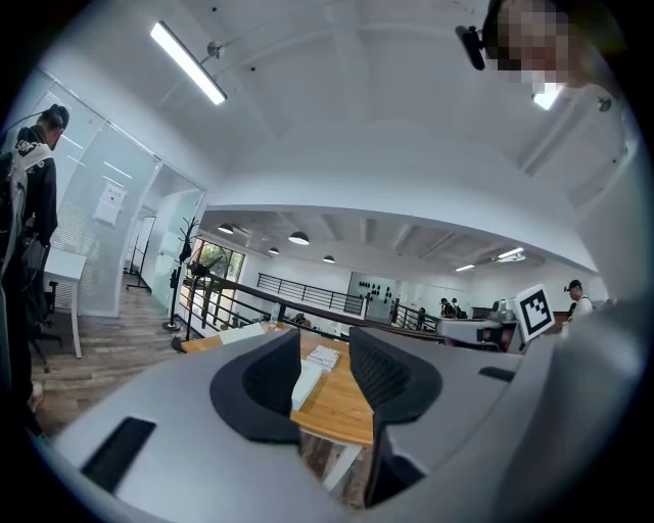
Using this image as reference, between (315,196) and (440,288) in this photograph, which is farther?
(440,288)

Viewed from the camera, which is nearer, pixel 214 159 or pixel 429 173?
pixel 429 173

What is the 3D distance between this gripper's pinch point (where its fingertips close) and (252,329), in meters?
0.93

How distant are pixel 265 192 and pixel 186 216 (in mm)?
1637

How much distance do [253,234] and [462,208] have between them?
20.878 ft

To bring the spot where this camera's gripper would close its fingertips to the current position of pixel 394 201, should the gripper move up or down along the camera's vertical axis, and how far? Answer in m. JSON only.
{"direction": "up", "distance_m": 0.669}

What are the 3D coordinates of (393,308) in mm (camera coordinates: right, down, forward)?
(3239, 2446, 6551)

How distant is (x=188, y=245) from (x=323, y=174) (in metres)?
2.27

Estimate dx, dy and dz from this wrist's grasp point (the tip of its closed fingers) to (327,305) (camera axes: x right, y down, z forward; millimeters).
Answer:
(158, 2385, 7210)

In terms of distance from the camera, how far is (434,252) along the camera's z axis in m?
5.71

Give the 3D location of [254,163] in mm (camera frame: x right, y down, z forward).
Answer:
(-1248, -1676, 2391)

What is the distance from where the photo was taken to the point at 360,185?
1733 millimetres

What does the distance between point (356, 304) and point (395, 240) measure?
347.2 cm

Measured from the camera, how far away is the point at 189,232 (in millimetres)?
1907

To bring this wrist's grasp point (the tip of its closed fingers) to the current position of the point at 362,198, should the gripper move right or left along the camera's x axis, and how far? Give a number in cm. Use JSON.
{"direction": "right", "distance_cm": 43.2}

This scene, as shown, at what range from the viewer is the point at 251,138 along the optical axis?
235.8 centimetres

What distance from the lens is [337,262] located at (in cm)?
746.1

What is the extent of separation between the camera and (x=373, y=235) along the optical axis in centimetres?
626.0

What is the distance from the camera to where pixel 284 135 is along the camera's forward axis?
2.33 meters

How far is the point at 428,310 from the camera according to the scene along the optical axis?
19.882 ft

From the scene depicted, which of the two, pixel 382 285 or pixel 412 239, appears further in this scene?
pixel 382 285

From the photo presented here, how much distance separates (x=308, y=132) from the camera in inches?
86.29

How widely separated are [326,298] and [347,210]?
629.5cm

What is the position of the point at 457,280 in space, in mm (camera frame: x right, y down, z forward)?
(6316, 1140, 5895)

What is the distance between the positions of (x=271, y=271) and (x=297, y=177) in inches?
282.87

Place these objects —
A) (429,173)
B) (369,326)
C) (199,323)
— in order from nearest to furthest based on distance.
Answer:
1. (369,326)
2. (429,173)
3. (199,323)

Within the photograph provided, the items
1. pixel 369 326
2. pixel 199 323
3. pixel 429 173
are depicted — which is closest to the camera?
pixel 369 326
